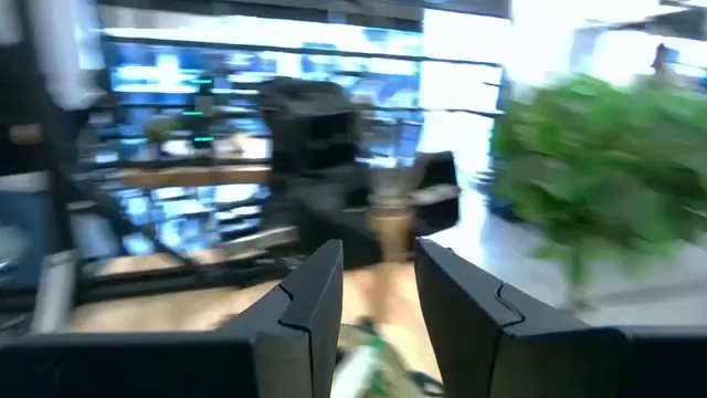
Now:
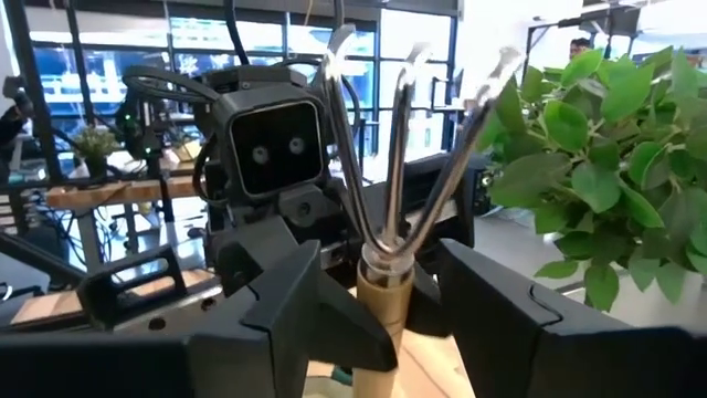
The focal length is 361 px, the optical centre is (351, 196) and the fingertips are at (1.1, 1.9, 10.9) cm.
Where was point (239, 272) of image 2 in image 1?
[295, 226]
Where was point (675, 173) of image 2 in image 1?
[637, 176]
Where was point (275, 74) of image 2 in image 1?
[326, 88]
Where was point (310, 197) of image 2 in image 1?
[346, 175]
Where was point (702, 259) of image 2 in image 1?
[649, 243]
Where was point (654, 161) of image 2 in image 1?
[616, 166]
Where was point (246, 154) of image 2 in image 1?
[306, 144]
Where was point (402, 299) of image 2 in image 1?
[399, 227]
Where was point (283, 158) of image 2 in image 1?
[330, 148]
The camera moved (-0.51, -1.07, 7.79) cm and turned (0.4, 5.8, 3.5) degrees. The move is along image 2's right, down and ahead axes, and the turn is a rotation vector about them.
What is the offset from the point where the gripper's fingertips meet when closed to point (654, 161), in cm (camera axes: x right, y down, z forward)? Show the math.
Same point in image 1: (616, 166)
Lens distortion: small
Without the rotation = (616, 166) rotated by (-0.4, -5.8, -3.5) degrees = (561, 156)
Shift in x = 561 − 654 = -93 px
Pixels from centre = 561 − 351 = 210 px
Depth = (focal length × move right − pixels from centre × move ahead) / shift = (361 × (-0.51) − 210 × 7.79) / (-93) = (-184.11 − 1635.9) / (-93) = -1820.01 / (-93) = 19.6 cm
Right of the camera ≈ 16.7 cm
Down from the camera ≈ -1.9 cm
From the fingertips = (right, down, depth) − fingertips = (16.7, -1.9, 19.6) − (1.1, 1.9, 10.9) = (15.6, -3.8, 8.7) cm
Between the fingers? no
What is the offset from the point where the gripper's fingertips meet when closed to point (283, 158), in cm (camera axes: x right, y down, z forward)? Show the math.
Same point in image 1: (330, 148)
Lens distortion: small
Without the rotation = (330, 148) rotated by (-0.4, -5.8, -3.5) degrees = (290, 153)
Shift in x = 290 − 283 = 7 px, too small to triangulate
Depth ≈ 17.5 cm
Right of the camera = (x − centre x) × depth / focal length = (283 − 351) × 17.5 / 361 = -3.3 cm
Down from the camera = (y − centre y) × depth / focal length = (158 − 196) × 17.5 / 361 = -1.8 cm
From the fingertips = (right, down, depth) − fingertips = (-3.3, -1.8, 17.5) − (1.1, 1.9, 10.9) = (-4.4, -3.7, 6.6) cm
Between the fingers? no
